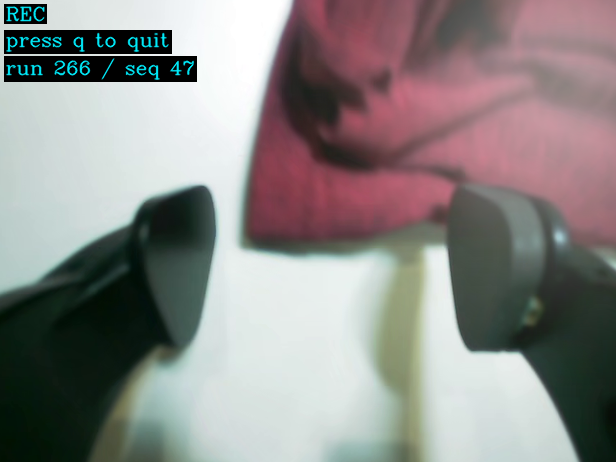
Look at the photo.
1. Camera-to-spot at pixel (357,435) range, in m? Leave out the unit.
0.14
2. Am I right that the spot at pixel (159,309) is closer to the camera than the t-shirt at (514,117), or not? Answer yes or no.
yes
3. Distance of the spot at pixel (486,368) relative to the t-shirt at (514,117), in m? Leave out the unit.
0.10
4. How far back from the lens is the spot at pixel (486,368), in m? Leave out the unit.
0.14
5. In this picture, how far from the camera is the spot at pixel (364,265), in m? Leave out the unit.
0.14
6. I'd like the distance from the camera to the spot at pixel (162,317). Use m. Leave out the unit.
0.08
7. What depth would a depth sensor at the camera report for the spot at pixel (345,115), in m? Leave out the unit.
0.13
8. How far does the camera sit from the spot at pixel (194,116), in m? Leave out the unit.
0.12
